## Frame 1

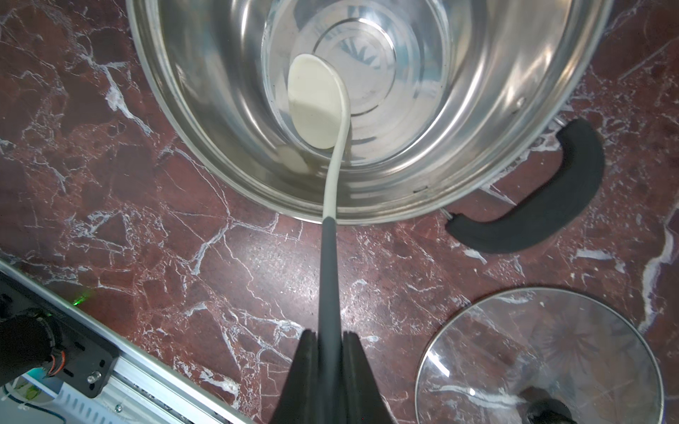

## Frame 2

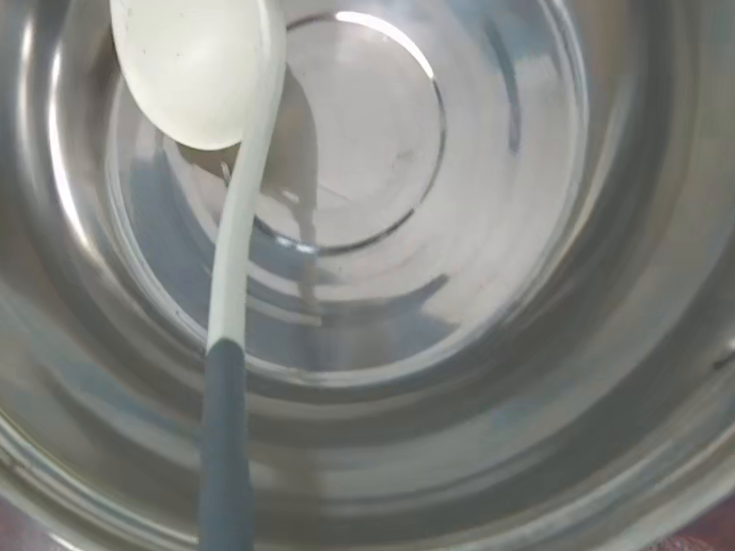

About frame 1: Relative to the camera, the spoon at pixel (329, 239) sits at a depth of 118mm.
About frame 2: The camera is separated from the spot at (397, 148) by 268mm.
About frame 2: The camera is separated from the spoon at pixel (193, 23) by 214mm.
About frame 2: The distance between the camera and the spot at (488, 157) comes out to 268mm.
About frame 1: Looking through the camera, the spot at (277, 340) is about 284mm away.
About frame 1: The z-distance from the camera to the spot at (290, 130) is 248mm.
